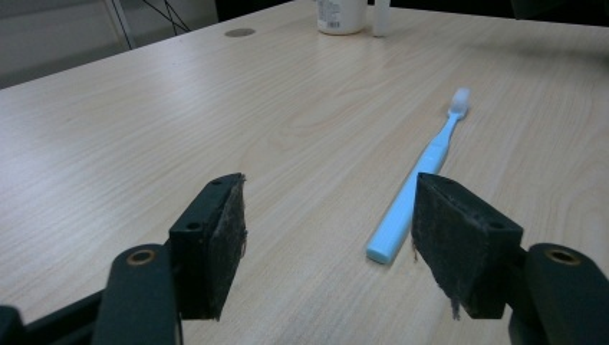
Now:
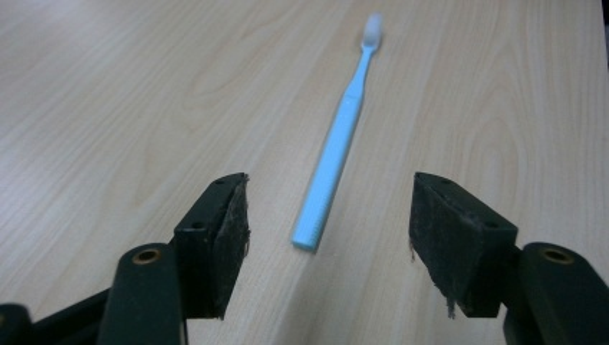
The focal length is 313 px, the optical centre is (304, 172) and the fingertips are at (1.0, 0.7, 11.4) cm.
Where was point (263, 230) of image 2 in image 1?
[337, 238]
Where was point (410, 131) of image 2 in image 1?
[496, 183]
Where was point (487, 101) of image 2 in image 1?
[584, 172]
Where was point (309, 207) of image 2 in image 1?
[388, 224]
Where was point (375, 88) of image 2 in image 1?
[460, 145]
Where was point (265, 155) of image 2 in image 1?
[348, 179]
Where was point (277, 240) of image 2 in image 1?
[351, 249]
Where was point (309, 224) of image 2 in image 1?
[384, 241]
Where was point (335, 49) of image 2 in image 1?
[422, 112]
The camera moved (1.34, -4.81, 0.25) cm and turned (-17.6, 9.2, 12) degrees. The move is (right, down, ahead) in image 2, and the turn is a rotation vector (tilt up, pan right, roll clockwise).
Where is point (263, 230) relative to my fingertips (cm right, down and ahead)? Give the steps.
Match in image 1: (337, 238)
Lens distortion: small
Without the rotation = (337, 238) rotated by (17.6, -9.2, -12) degrees = (289, 138)
Shift in y = 138 - 230 = -92 px
Pixels from centre = 138 - 172 = -34 px
Depth = (focal length · move down - pixels from centre · move ahead) / shift = (313 · (-4.81) - (-34) · 0.25) / (-92) = (-1505.53 - (-8.5)) / (-92) = -1497.03 / (-92) = 16.3 cm
Right of the camera = (x - centre x) · depth / focal length = (263 - 304) · 16.3 / 313 = -2.1 cm
Down from the camera = (y - centre y) · depth / focal length = (230 - 172) · 16.3 / 313 = 3.0 cm
From the fingertips = (right, down, depth) - fingertips = (-2.1, 3.0, 16.3) - (1.0, 0.7, 11.4) = (-3.1, 2.3, 4.9) cm
If I closed now, would that point be between the fingertips? no
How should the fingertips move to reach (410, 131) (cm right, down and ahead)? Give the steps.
Match in image 1: (496, 183)
Lens distortion: small
Without the rotation = (496, 183) rotated by (17.6, -9.2, -12) degrees = (429, 53)
Shift in y = 53 - 131 = -78 px
Pixels from centre = 53 - 172 = -119 px
Depth = (focal length · move down - pixels from centre · move ahead) / shift = (313 · (-4.81) - (-119) · 0.25) / (-78) = (-1505.53 - (-29.75)) / (-78) = -1475.78 / (-78) = 18.9 cm
Right of the camera = (x - centre x) · depth / focal length = (410 - 304) · 18.9 / 313 = 6.4 cm
Down from the camera = (y - centre y) · depth / focal length = (131 - 172) · 18.9 / 313 = -2.5 cm
From the fingertips = (right, down, depth) - fingertips = (6.4, -2.5, 18.9) - (1.0, 0.7, 11.4) = (5.4, -3.2, 7.5) cm
If I closed now, would that point be between the fingertips? no
